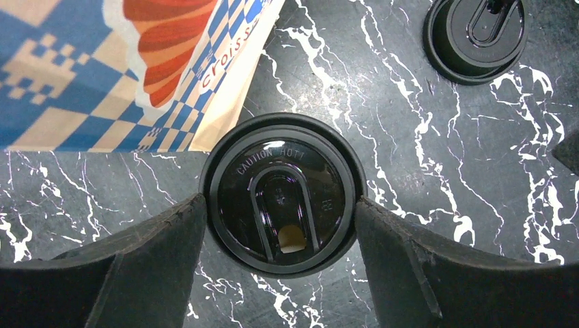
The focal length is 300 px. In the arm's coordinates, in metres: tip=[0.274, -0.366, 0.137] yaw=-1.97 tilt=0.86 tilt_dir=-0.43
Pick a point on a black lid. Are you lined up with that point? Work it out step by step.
Black lid: at (475, 29)
Where the gripper would land if it went straight down: (279, 201)
Error right in the image ≈ 0.168 m
Error up in the image ≈ 0.133 m
Image right, in the arm's axes = (cos(yaw), sin(yaw)) = (cos(-1.97), sin(-1.97)) = (-0.389, -0.921)
Image up, in the arm's axes = (-sin(yaw), cos(yaw)) = (0.921, -0.389)
Move = error right × image right + error up × image up = 0.168 × (-0.389, -0.921) + 0.133 × (0.921, -0.389) = (0.057, -0.206) m
Goal = tip + move = (0.274, -0.366) + (0.057, -0.206) = (0.331, -0.572) m
Distance to move = √(0.057² + (-0.206)²) = 0.214 m
Lined up (within 0.02 m)? 0.214 ≥ 0.02, so no
